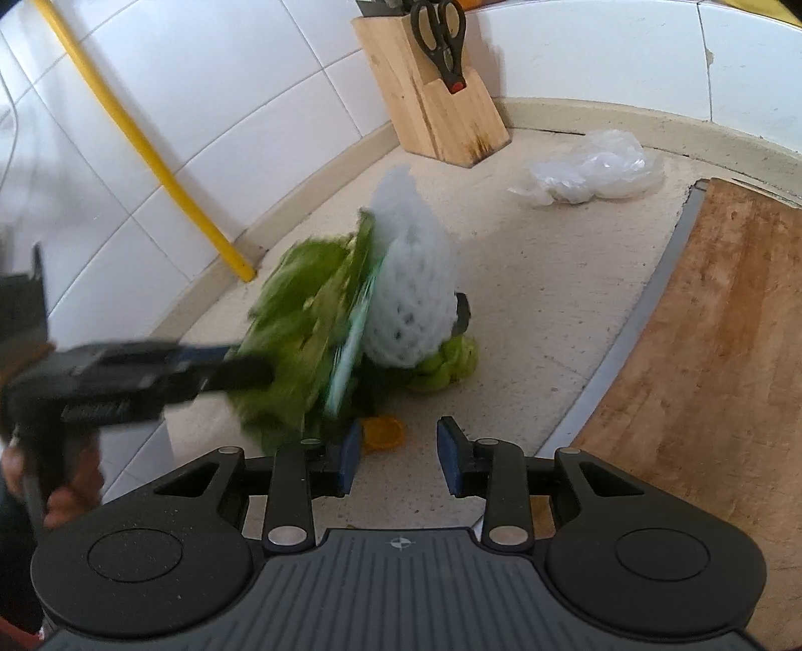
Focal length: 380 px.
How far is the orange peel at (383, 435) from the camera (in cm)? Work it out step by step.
True span ≈ 2.2 cm
Endpoints: (380, 414), (386, 450)
Span in the image = sqrt((386 - 380)^2 + (450 - 414)^2) = 36 px
Depth = focal length * true span / span in the image = 380 * 2.2 / 36 = 23.2 cm
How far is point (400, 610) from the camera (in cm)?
4.1
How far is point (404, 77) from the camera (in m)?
0.358
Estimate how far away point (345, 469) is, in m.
0.093
